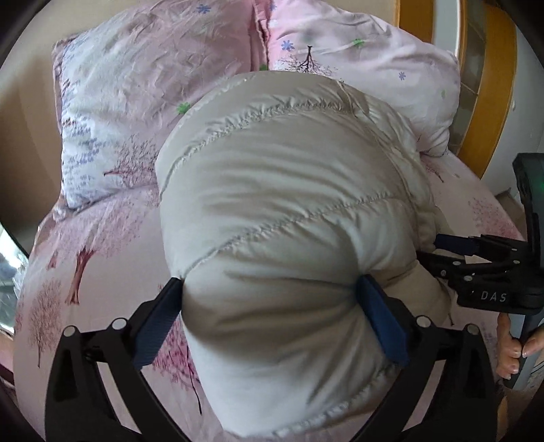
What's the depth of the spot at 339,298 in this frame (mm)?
89
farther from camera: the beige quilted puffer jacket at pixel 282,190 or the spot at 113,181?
spot at 113,181
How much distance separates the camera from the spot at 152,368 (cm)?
13.8
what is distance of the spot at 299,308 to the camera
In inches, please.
3.2
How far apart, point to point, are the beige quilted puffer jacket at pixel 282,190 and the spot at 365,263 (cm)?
5.4
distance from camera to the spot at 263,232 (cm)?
8.7
